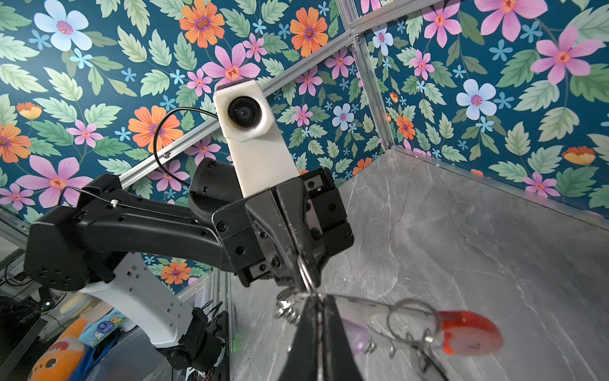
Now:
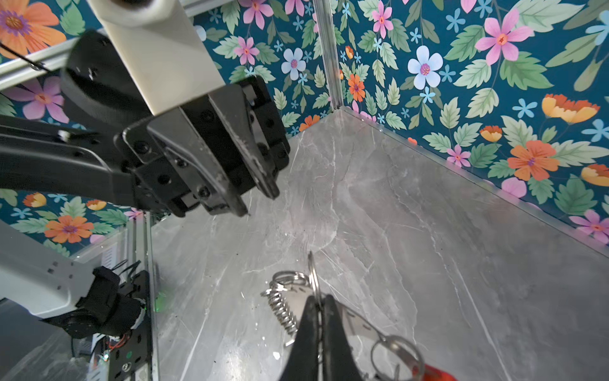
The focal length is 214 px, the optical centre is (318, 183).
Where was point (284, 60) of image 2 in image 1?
[334, 115]
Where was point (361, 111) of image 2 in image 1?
[413, 148]
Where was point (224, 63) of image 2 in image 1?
[285, 128]
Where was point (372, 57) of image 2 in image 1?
[417, 98]
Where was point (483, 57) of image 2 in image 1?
[545, 78]
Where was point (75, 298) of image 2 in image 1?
[179, 335]
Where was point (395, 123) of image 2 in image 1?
[452, 156]
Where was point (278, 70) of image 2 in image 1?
[330, 124]
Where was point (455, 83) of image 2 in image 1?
[515, 108]
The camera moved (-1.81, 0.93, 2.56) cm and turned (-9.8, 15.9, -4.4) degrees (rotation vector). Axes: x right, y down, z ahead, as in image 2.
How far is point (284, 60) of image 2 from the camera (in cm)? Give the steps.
Match in image 1: (334, 115)
Lens distortion: small, but non-square pixels can throw off triangulation
Estimated depth ≈ 67.6 cm
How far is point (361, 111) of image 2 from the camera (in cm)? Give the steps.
Match in image 1: (413, 148)
Lens distortion: small
With the camera's turn undone = (413, 148) rotated by (9.8, -15.9, 4.4) degrees = (354, 118)
Shift in x = 354 - 361 = -7 px, too small to triangulate
Estimated depth ≈ 76.0 cm
